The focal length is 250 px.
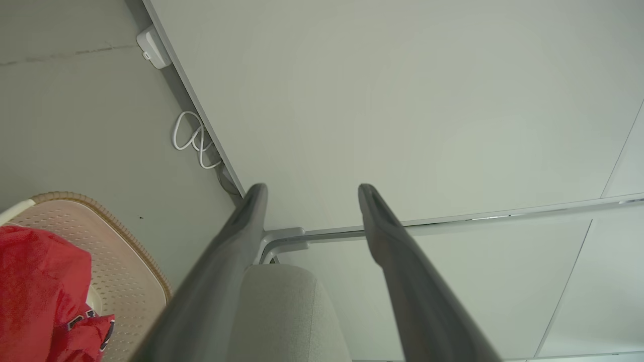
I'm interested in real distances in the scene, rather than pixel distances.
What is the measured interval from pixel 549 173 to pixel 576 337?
1092 mm

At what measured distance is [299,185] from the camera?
82.8cm

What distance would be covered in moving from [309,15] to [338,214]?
0.61 metres

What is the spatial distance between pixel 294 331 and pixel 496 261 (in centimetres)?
81.9

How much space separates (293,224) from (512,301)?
1.02 m

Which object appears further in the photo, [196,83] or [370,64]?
[196,83]

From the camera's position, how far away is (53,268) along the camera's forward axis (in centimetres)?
29.3

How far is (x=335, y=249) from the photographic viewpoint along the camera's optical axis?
0.99 meters

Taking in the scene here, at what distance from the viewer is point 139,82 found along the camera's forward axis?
1.950ft

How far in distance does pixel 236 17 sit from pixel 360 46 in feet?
0.98

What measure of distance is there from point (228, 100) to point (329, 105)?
0.28m

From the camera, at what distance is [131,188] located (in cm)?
53.6

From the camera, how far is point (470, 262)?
937 millimetres

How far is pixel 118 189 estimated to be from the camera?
0.51m

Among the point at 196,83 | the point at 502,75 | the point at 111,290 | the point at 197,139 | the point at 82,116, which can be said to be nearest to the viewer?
the point at 111,290

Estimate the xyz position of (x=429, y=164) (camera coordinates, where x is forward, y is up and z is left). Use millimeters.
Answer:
(737, 27, -324)

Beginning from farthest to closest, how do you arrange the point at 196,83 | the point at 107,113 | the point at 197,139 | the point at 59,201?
the point at 197,139, the point at 196,83, the point at 107,113, the point at 59,201

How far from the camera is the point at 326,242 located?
96.5cm

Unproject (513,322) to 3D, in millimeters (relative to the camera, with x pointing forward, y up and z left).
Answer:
(1119, -709, -909)

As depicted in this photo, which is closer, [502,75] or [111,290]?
[111,290]

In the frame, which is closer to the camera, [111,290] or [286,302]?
[111,290]

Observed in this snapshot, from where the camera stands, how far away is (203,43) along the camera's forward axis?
60.9 cm

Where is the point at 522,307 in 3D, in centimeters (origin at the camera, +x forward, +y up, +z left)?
(105.0, -59.8, -89.2)
